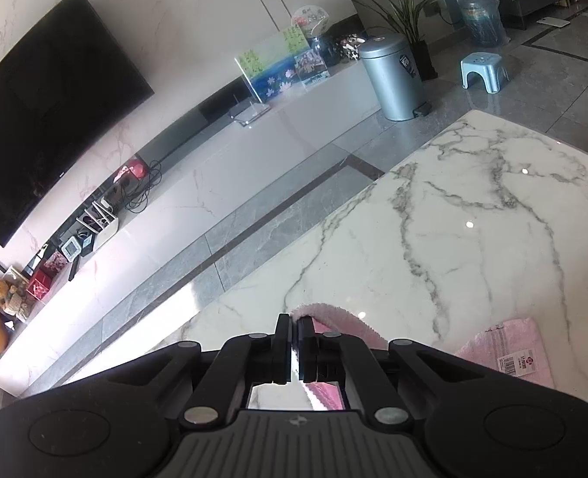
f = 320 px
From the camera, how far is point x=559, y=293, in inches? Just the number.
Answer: 11.9
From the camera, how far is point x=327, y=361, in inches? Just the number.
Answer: 4.0
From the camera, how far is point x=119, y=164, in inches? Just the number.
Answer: 57.1
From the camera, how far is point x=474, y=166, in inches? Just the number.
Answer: 20.2
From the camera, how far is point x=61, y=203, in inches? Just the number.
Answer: 54.8
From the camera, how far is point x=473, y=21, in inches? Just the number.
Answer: 60.3
